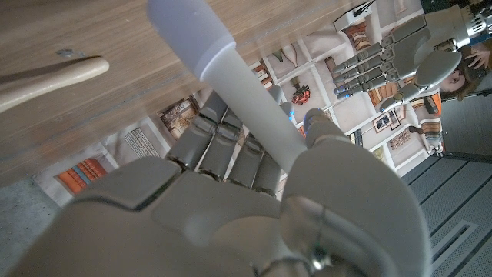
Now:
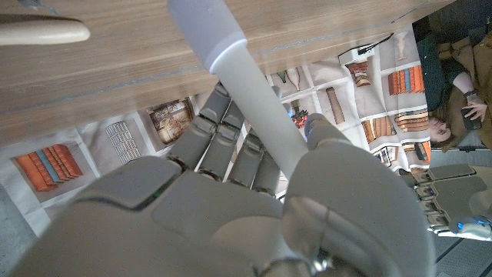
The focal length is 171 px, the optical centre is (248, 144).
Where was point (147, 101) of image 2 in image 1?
[157, 106]
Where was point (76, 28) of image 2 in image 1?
[99, 63]
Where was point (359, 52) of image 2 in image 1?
[355, 14]
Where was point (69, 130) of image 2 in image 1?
[95, 144]
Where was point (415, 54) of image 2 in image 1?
[416, 3]
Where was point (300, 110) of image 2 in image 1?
[301, 86]
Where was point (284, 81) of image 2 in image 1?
[281, 60]
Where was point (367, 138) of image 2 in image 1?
[373, 102]
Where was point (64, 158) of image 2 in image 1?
[96, 169]
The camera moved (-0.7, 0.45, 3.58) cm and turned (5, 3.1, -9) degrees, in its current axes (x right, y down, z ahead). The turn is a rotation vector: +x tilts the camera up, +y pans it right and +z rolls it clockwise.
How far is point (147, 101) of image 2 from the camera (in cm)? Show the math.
Same point in image 1: (157, 106)
Lens distortion: small
With the camera's turn undone = (157, 106) rotated by (-5, -3.1, 9) degrees = (153, 106)
Shift in x = 153 - 147 = 6 px, too small to triangulate
Depth by eye ≈ 51.6 cm
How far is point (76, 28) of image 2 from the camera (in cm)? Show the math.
Same point in image 1: (99, 63)
Lens distortion: small, but non-square pixels can throw off triangulation
Depth by eye ≈ 16.2 cm
